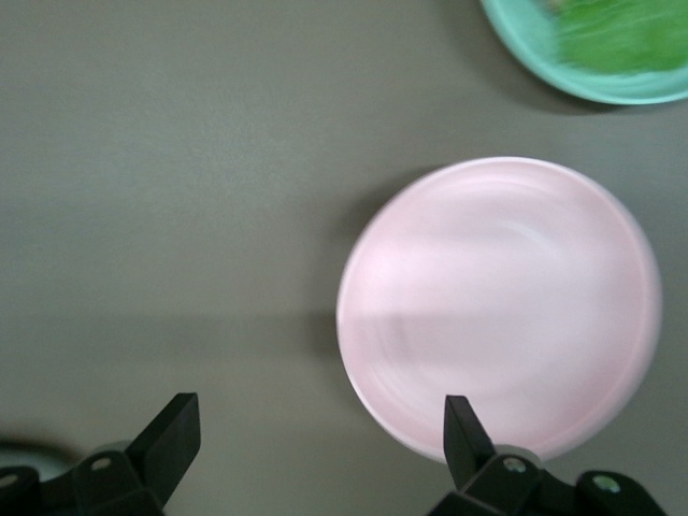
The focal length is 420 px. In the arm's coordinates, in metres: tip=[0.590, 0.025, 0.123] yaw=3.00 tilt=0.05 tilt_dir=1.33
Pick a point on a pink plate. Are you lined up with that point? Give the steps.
Pink plate: at (500, 285)
Going straight down, the gripper lands at: (332, 331)
Gap right in the image ≈ 0.111 m
Gap up in the image ≈ 0.030 m
Image right, in the arm's axes = (cos(yaw), sin(yaw)) = (cos(3.00), sin(3.00)) = (-0.990, 0.141)
Image up, in the arm's axes = (-sin(yaw), cos(yaw)) = (-0.141, -0.990)
Move = gap right · image right + gap up · image up = 0.111 · (-0.990, 0.141) + 0.030 · (-0.141, -0.990) = (-0.114, -0.014) m
Target = tip + move = (0.590, 0.025) + (-0.114, -0.014) = (0.476, 0.011) m
Distance to move = √((-0.114)² + (-0.014)²) = 0.115 m
Lined up (within 0.02 m)? 0.115 ≥ 0.02, so no
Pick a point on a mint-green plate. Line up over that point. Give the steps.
Mint-green plate: at (521, 22)
Going straight down, the gripper lands at: (332, 331)
Gap right in the image ≈ 0.112 m
Gap up in the image ≈ 0.186 m
Image right, in the arm's axes = (cos(yaw), sin(yaw)) = (cos(3.00), sin(3.00)) = (-0.990, 0.141)
Image up, in the arm's axes = (-sin(yaw), cos(yaw)) = (-0.141, -0.990)
Move = gap right · image right + gap up · image up = 0.112 · (-0.990, 0.141) + 0.186 · (-0.141, -0.990) = (-0.137, -0.168) m
Target = tip + move = (0.590, 0.025) + (-0.137, -0.168) = (0.453, -0.143) m
Distance to move = √((-0.137)² + (-0.168)²) = 0.217 m
Lined up already (within 0.02 m)? 0.217 ≥ 0.02, so no
